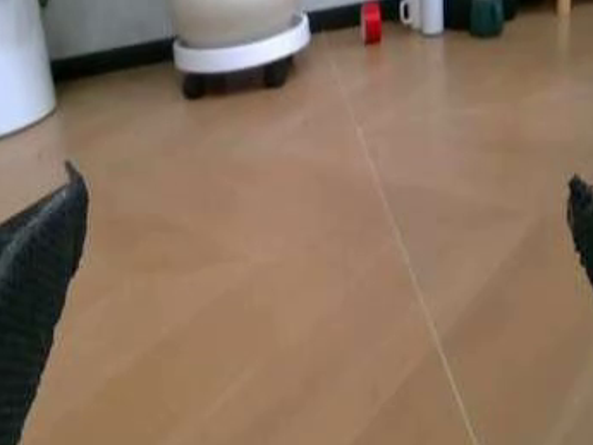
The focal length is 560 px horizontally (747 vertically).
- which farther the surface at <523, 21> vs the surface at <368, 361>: the surface at <523, 21>
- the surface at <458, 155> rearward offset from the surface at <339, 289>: 28 cm
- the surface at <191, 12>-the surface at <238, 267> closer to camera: the surface at <238, 267>
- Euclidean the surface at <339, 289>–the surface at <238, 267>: 17 cm
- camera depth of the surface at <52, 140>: 145 cm
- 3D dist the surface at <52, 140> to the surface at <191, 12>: 45 cm
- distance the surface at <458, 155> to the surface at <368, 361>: 50 cm
